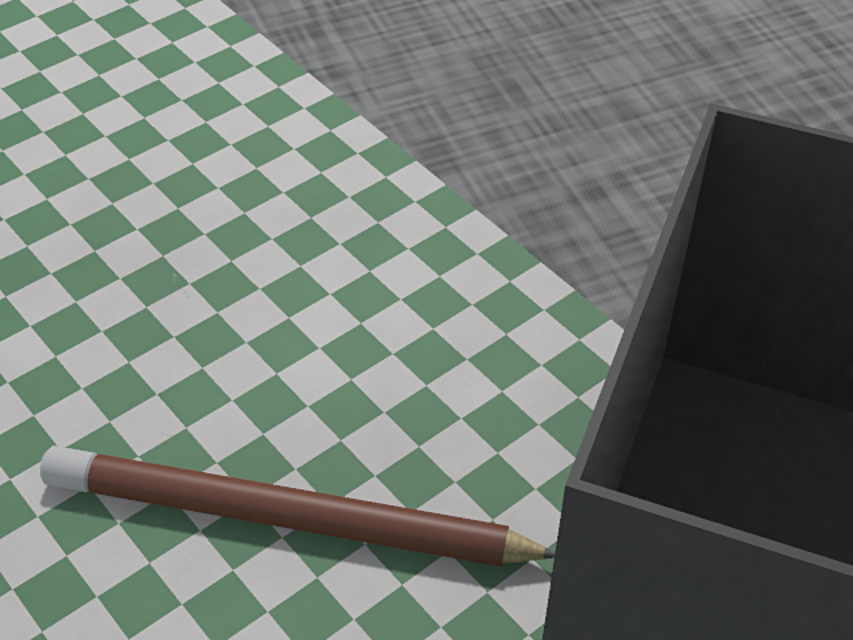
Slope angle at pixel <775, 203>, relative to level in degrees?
90

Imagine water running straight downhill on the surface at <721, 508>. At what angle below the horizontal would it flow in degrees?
0

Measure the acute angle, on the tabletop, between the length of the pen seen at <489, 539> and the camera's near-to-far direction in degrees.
79

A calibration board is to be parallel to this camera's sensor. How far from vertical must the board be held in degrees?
48

